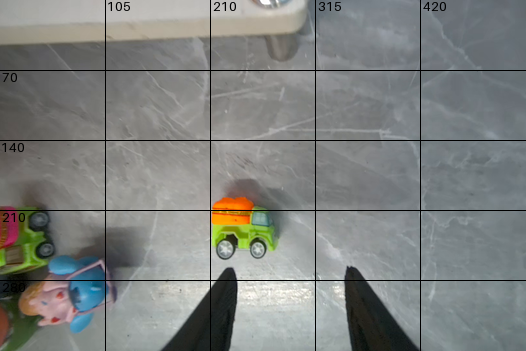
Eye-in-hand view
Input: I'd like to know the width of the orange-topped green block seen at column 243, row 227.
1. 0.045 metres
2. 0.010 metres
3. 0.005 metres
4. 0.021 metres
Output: 1
